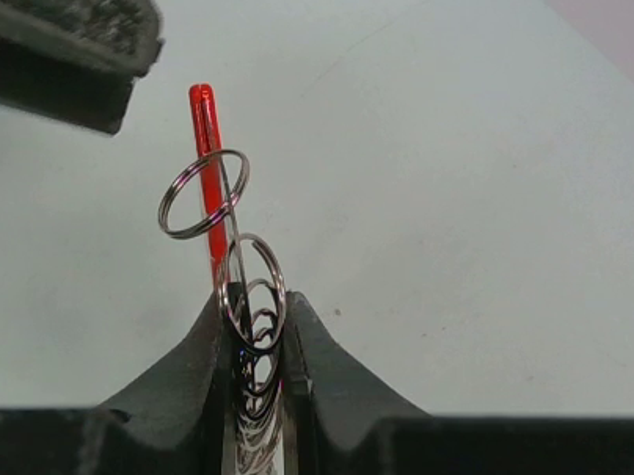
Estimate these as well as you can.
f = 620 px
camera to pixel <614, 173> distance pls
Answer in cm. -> 55.2
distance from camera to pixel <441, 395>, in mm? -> 366
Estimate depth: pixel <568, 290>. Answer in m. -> 0.455
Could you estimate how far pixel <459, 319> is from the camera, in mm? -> 401
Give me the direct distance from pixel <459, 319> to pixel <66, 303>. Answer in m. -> 0.240
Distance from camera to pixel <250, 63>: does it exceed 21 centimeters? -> yes
